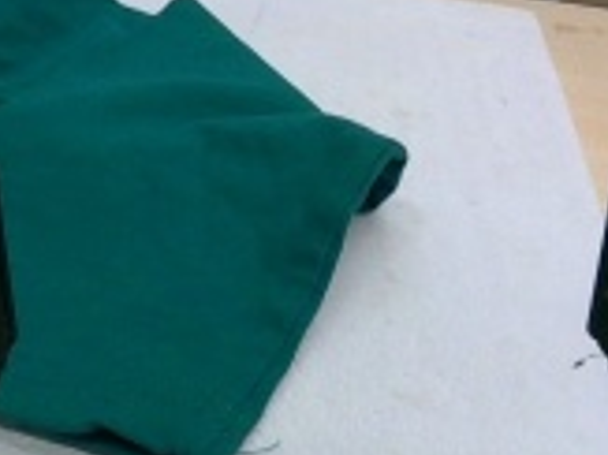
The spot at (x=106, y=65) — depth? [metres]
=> The spot at (x=106, y=65) sits about 0.289 metres away.
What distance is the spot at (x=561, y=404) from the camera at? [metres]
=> Roughly 0.183 metres.
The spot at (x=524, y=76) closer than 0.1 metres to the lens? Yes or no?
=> No.
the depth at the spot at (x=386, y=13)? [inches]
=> The depth is 15.0 inches.
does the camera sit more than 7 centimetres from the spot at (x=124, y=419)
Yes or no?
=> Yes.
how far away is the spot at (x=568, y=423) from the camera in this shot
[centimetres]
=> Around 17.8 centimetres.
